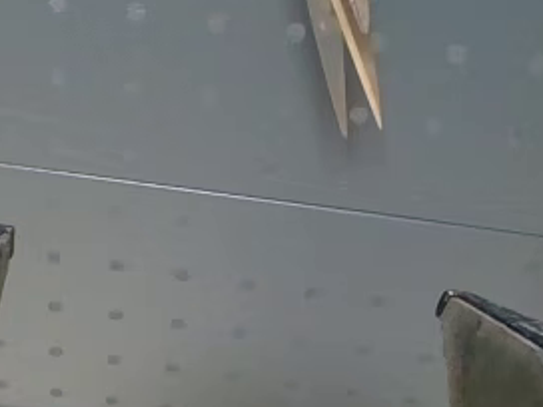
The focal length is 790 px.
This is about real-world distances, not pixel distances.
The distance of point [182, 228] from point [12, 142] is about 6.3 cm.
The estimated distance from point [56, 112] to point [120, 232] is 4.9 cm.
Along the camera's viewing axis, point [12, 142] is 25.2 cm out.
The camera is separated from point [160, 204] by 26.5 cm.
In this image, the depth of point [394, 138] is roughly 24.9 cm.
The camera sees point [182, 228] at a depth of 27.0 cm.
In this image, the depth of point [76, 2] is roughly 22.6 cm.
